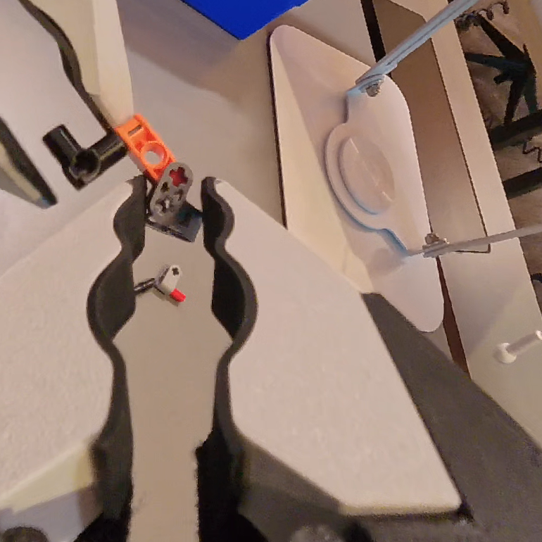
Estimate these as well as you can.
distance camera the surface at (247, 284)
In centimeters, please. 9.8 centimeters
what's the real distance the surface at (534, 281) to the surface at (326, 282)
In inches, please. 102.3 inches
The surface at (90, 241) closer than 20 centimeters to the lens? yep
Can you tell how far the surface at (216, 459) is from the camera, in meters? 0.289 meters
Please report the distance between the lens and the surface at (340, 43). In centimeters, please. 48.5 centimeters
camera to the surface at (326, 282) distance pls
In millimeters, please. 101 millimeters
